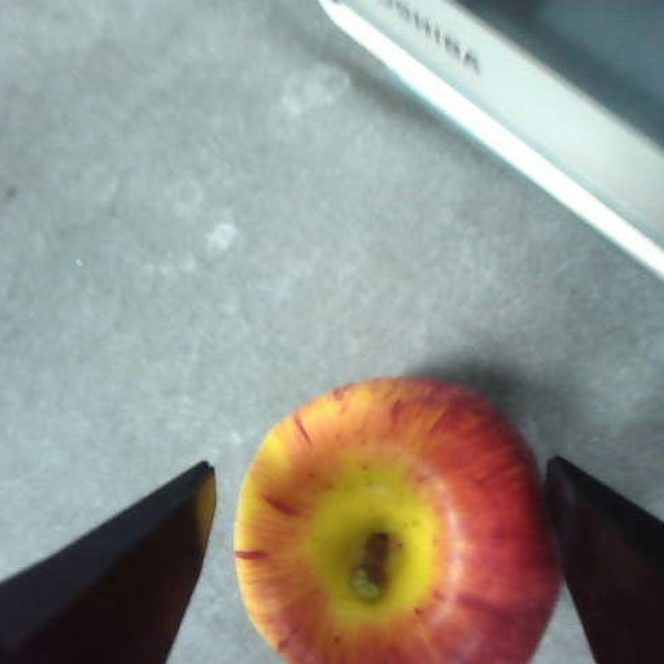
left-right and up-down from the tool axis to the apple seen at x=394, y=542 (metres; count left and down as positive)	(-0.002, 0.010)
